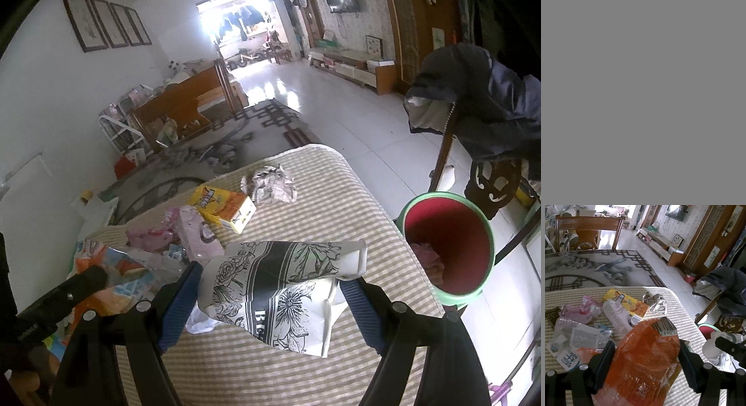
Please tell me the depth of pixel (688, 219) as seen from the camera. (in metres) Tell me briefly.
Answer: Looking through the camera, pixel (688, 219) is about 2.240 m away.
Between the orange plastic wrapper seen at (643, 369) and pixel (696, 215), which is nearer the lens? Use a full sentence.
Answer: Looking at pixel (696, 215) and the orange plastic wrapper seen at (643, 369), what sits nearer the lens is the orange plastic wrapper seen at (643, 369).
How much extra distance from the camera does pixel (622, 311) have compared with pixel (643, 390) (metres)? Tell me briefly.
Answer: The extra depth of pixel (622, 311) over pixel (643, 390) is 0.207 m.
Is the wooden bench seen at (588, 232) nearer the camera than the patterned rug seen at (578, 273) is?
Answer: no
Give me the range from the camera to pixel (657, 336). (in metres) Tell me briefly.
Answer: Pixel (657, 336) appears at a camera distance of 0.108 m.
